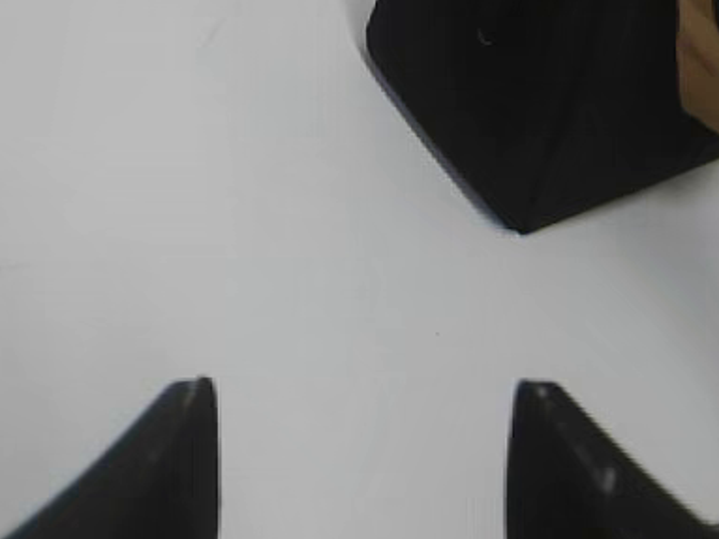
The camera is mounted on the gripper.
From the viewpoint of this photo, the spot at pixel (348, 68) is nineteen inches away.
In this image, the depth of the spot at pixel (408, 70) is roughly seventeen inches.
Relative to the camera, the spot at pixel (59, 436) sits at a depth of thirteen inches.
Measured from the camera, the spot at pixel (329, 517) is thirteen inches away.
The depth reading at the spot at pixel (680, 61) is fourteen inches.
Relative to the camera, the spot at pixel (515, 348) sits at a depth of fifteen inches.
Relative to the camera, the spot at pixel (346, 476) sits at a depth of thirteen inches.
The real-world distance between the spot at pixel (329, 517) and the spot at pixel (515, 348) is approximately four inches.
